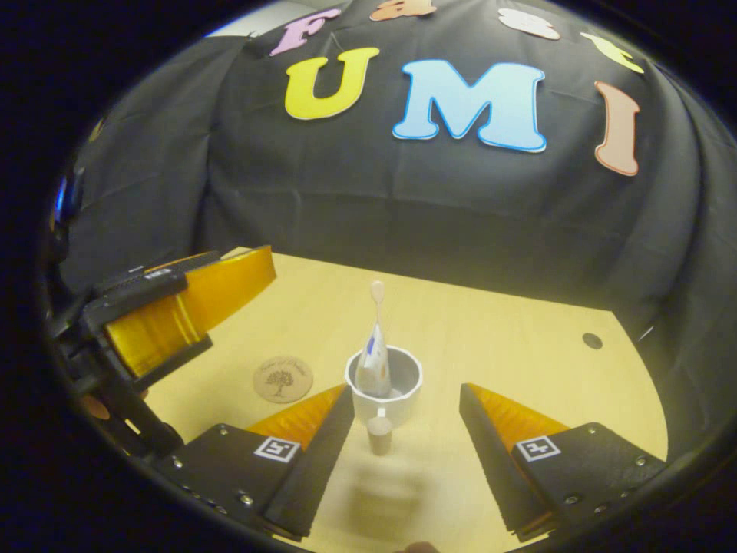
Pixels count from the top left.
| depth reading for the spot at x=437, y=362 | 32 centimetres |
| est. distance the round coaster at x=282, y=379 to the wooden desktop at x=517, y=345 | 36 centimetres |
| estimated 3D distance, the spot at x=576, y=357 to the spot at x=568, y=441 | 38 centimetres |
| Distance (the spot at x=526, y=182, the spot at x=539, y=147) | 10 centimetres |
| estimated depth of the spot at x=568, y=441 | 5 centimetres |
| the round coaster at x=282, y=379 camera range | 28 centimetres |
| the wooden desktop at x=517, y=345 observed depth | 34 centimetres |
| camera-to-spot at x=293, y=251 distance | 78 centimetres |
